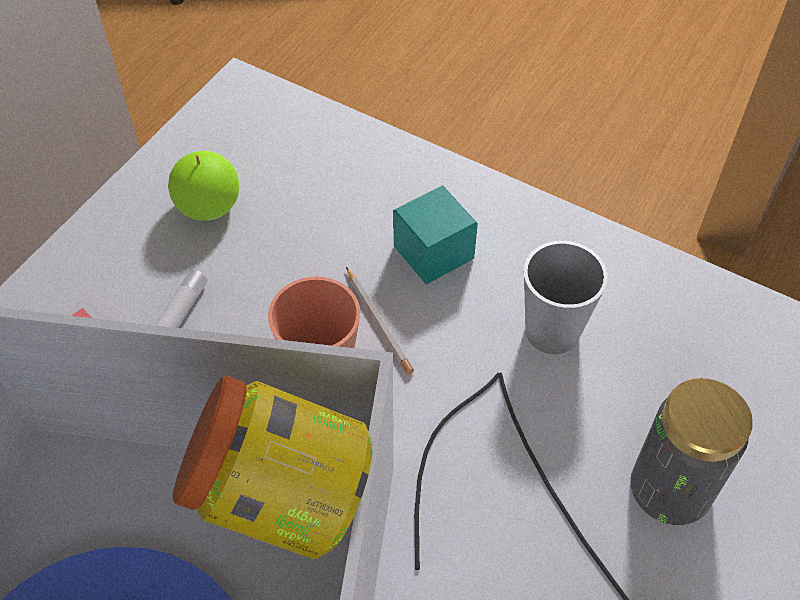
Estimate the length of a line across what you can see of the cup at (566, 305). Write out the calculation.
Physical size ~ 9.4 cm
Edges: (566, 241), (566, 351)
Size in the image = 351 - 241 = 110 px
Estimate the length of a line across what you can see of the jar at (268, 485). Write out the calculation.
Physical size ~ 8.4 cm
Edges: (249, 536), (303, 399)
Size in the image = sqrt((303 - 249)**2 + (536 - 399)**2) = 147 px
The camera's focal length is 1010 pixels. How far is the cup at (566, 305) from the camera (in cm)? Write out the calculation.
Depth = focal length * physical size / size in the image = 1010 * 9.4 / 110 = 86.3 cm
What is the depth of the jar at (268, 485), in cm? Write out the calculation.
Depth = focal length * physical size / size in the image = 1010 * 8.4 / 147 = 57.7 cm
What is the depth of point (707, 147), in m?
1.849
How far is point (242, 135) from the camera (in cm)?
100.5
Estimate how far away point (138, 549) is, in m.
0.734
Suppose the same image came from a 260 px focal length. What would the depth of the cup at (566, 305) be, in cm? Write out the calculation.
Depth = focal length * physical size / size in the image = 260 * 9.4 / 110 = 22.2 cm
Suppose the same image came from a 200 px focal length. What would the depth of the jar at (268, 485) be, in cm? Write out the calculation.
Depth = focal length * physical size / size in the image = 200 * 8.4 / 147 = 11.4 cm
